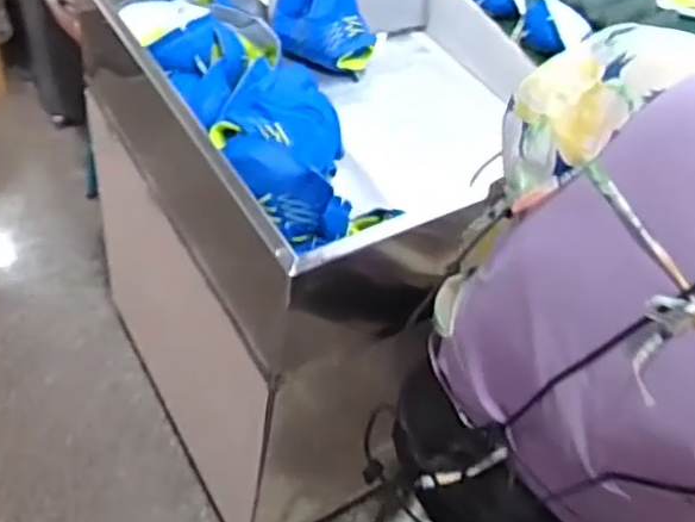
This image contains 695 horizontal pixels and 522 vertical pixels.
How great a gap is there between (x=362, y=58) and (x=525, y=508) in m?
0.859

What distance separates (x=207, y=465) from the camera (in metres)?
1.422

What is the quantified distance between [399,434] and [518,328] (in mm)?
253

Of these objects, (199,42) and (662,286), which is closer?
(662,286)

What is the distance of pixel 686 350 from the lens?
55.4cm

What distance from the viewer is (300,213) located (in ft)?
2.798

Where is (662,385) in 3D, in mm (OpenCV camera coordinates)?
(239, 94, 566)

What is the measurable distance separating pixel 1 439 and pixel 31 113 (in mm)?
1109

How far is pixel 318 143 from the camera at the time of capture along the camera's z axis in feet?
3.246

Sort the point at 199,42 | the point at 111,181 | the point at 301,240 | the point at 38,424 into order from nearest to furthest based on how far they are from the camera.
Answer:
1. the point at 301,240
2. the point at 199,42
3. the point at 111,181
4. the point at 38,424

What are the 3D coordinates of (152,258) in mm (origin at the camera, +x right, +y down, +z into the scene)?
(-380, -6, 1351)

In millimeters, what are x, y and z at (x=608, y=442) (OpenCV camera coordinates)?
(226, 157, 641)

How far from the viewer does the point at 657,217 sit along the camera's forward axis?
57.6cm

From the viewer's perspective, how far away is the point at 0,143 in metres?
2.102

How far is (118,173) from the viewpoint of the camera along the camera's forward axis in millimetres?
1327

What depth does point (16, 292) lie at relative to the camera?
172.3cm

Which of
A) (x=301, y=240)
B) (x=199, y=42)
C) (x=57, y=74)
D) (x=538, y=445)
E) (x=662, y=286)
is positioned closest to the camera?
(x=662, y=286)

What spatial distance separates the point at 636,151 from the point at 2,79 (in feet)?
6.977

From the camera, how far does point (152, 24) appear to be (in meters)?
1.081

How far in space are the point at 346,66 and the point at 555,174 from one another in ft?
2.464

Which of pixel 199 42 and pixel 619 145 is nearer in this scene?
pixel 619 145

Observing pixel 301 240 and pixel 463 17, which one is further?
pixel 463 17

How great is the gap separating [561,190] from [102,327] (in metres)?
1.317
